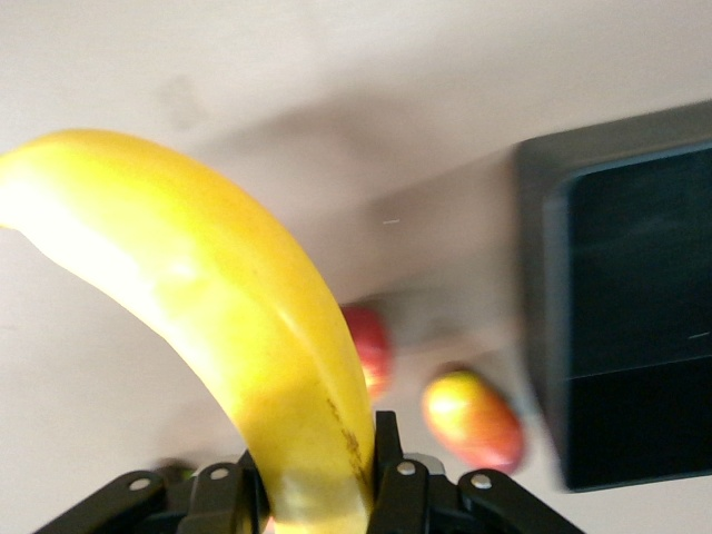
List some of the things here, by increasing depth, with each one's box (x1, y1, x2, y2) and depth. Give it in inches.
red apple: [342, 306, 393, 402], 12.1 in
black plastic bin: [516, 102, 712, 491], 12.2 in
red apple: [422, 368, 524, 473], 13.6 in

